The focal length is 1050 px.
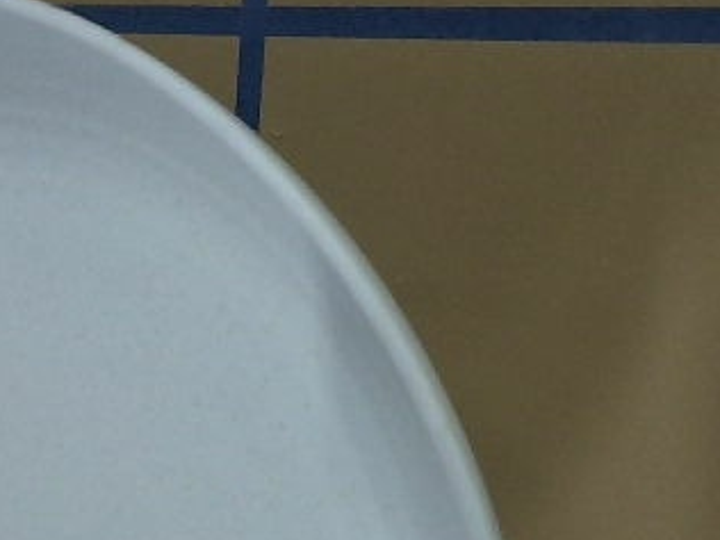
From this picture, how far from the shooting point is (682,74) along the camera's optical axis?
0.935 feet

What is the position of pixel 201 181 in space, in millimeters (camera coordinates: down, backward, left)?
(-15, -177, 26)

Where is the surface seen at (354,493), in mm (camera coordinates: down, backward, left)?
(37, -180, 1)

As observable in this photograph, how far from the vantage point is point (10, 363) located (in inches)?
7.87

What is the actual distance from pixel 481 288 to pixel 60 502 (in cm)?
15.3

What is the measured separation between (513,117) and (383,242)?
0.058 meters

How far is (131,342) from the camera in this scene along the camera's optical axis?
189mm

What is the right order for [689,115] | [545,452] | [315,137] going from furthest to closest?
1. [315,137]
2. [545,452]
3. [689,115]

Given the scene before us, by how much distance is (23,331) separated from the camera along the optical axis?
7.79 inches

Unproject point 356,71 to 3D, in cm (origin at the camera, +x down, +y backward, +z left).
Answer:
(-6.3, -33.3, 0.1)

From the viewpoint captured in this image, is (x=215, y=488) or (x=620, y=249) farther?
(x=620, y=249)

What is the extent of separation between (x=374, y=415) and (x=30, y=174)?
75 millimetres

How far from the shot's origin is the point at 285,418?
0.182 meters

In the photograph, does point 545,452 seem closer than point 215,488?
No

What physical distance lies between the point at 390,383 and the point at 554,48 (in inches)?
6.41

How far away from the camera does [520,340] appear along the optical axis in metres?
0.312

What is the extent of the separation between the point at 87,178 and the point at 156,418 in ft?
0.142

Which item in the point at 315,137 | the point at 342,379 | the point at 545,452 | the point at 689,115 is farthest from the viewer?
the point at 315,137

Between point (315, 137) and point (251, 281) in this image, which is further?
point (315, 137)

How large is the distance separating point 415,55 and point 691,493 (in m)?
0.151

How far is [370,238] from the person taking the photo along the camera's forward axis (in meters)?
0.334

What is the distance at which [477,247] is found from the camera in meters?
0.317

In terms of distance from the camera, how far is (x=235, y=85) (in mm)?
354
